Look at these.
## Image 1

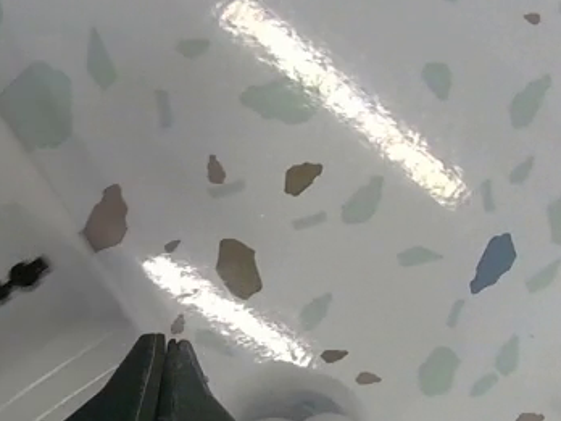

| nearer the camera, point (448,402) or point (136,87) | Point (136,87). |
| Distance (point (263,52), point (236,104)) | 1.5 centimeters. |
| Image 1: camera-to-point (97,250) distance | 17.7 centimeters. |
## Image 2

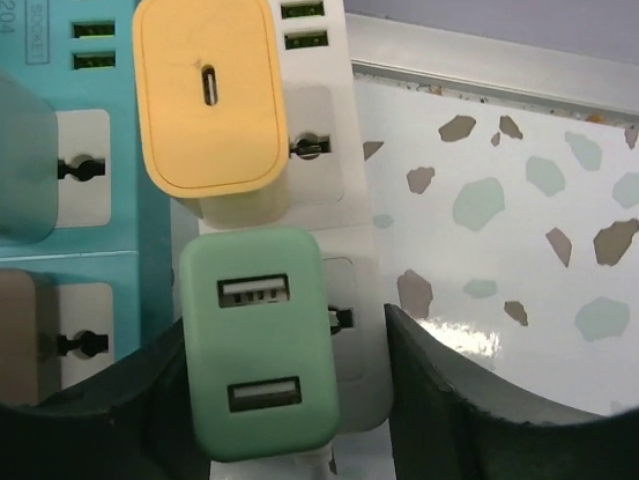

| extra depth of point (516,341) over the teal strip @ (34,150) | 4.5 centimeters. |
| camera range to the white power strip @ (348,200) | 12.1 centimeters. |
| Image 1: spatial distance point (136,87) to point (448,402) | 15.3 centimeters. |
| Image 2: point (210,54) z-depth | 8.7 centimeters. |
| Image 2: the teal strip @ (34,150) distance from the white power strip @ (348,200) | 7.9 centimeters. |
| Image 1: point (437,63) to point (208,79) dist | 6.6 centimeters. |
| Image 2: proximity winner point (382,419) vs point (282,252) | Point (282,252). |
